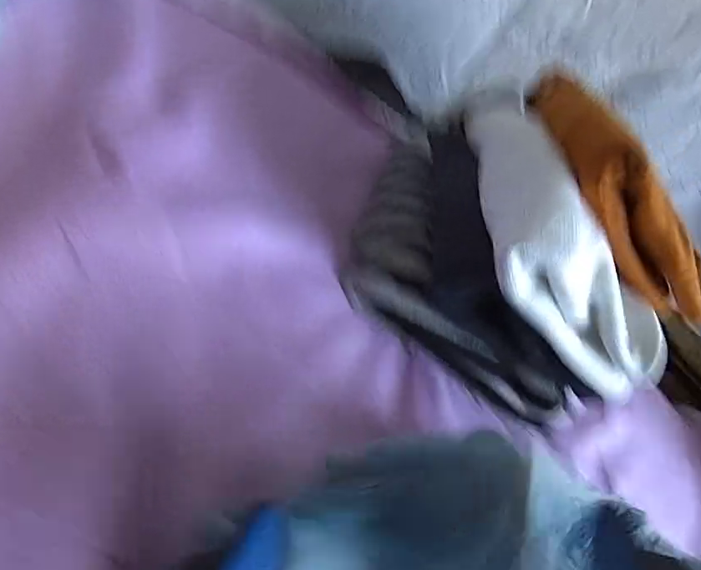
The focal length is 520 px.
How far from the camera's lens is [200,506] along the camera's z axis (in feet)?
0.463

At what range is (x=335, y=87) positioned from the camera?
45.7 cm

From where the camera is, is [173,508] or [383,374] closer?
[173,508]

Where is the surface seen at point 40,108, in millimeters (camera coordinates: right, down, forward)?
(-143, -86, 194)

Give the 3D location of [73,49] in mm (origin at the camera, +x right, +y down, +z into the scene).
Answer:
(-157, -136, 236)

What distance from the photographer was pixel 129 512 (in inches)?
4.76

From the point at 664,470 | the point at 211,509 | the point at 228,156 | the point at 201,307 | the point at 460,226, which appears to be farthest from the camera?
the point at 664,470

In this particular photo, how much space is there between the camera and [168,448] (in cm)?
14.5

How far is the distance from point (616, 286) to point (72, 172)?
27.9 centimetres

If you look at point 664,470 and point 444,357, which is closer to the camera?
point 444,357

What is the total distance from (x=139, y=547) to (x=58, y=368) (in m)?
0.054

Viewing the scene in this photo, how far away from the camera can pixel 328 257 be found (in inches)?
12.01

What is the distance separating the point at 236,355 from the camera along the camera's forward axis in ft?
0.654

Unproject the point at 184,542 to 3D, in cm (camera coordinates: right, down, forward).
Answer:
(-5.0, 7.0, 12.7)

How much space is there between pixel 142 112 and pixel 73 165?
6.7 cm

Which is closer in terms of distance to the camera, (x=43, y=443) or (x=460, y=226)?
(x=43, y=443)

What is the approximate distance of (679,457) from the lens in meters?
0.515

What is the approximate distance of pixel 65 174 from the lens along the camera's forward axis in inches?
6.55

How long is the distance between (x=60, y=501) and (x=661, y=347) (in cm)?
33.4

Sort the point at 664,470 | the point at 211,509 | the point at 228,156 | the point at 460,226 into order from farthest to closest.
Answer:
the point at 664,470 → the point at 460,226 → the point at 228,156 → the point at 211,509

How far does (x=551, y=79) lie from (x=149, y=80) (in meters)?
0.298

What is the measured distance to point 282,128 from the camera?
34.5 centimetres

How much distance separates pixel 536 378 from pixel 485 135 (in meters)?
0.172
